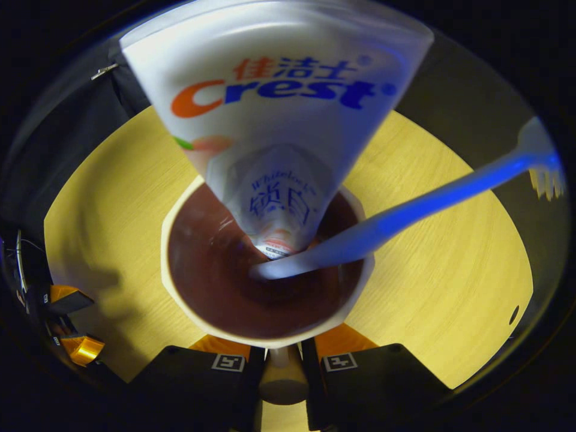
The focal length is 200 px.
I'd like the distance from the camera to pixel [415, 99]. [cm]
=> Around 20.1 centimetres
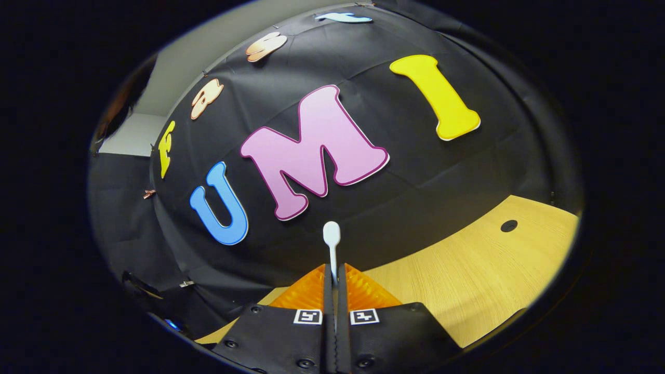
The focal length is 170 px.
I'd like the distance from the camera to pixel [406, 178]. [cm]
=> Around 38.1 centimetres
